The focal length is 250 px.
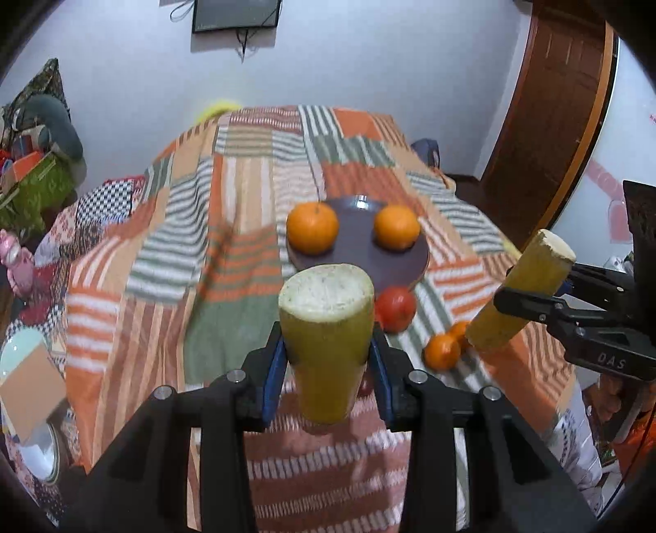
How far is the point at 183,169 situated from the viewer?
413 mm

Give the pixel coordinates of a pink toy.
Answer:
(16, 262)

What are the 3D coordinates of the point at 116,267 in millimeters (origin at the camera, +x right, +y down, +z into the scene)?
(-263, 4, 228)

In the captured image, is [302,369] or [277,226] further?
[277,226]

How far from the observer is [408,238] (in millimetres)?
321

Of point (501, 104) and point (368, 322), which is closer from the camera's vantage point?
point (368, 322)

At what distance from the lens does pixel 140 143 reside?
3.075ft

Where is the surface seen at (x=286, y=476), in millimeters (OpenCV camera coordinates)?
(-33, 165, 142)

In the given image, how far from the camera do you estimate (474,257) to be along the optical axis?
0.349m

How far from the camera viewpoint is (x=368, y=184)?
46.4 centimetres

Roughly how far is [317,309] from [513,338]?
0.298 m

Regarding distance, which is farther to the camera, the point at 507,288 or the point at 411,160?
the point at 411,160

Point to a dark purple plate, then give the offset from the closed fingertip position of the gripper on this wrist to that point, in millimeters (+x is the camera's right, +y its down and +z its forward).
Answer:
[361, 254], offset (43, -48, 203)

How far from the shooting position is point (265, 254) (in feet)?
1.027

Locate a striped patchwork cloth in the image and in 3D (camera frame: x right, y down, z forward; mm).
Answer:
[230,229], at (-135, -48, 322)

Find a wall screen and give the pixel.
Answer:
(235,14)

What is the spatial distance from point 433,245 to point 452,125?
1.733 m

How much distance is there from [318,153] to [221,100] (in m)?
0.921

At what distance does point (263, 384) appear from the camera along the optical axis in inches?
2.91

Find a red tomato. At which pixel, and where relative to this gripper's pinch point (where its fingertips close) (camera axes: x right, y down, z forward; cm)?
[395, 308], offset (6.4, 0.7, 10.3)

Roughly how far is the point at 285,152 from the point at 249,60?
906mm

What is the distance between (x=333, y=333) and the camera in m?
0.081

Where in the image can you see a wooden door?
(550, 107)
